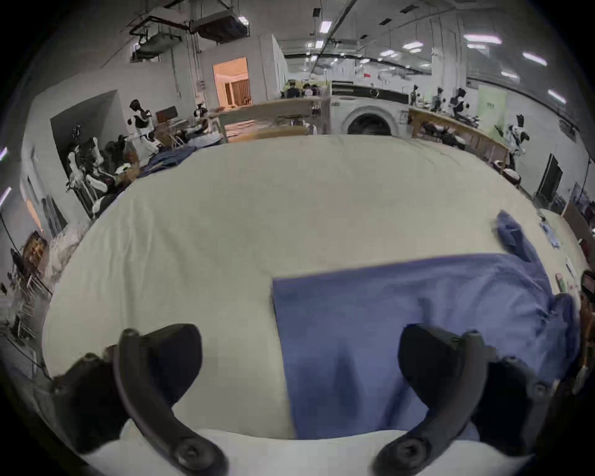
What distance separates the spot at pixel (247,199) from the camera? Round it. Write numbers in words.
Thirty-three centimetres.

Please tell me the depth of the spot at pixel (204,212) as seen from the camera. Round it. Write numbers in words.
Thirty-one centimetres.

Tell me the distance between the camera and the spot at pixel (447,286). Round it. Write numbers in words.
Sixteen centimetres.

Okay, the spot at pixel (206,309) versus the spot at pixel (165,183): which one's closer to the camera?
The spot at pixel (206,309).

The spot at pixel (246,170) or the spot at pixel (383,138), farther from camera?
The spot at pixel (383,138).

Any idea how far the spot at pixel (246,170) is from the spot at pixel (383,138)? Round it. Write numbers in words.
Sixty-five centimetres.

